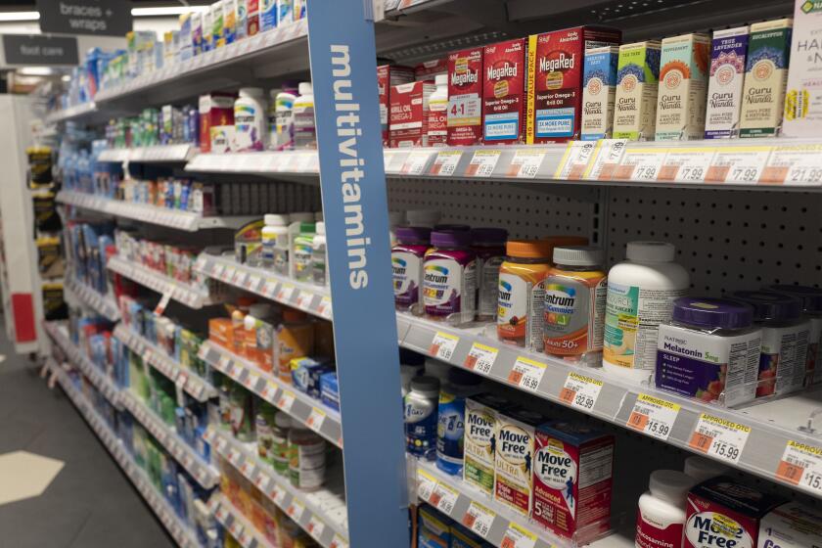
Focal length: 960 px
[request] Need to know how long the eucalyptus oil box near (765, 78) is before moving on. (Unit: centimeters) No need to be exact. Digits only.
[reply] 10
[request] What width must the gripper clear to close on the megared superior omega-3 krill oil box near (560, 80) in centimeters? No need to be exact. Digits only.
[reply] 6
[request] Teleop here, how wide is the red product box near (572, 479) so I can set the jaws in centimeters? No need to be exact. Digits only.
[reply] 8
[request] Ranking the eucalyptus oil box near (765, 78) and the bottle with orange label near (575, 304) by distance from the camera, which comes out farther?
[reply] bottle with orange label
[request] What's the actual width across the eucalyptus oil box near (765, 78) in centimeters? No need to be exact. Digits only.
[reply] 4
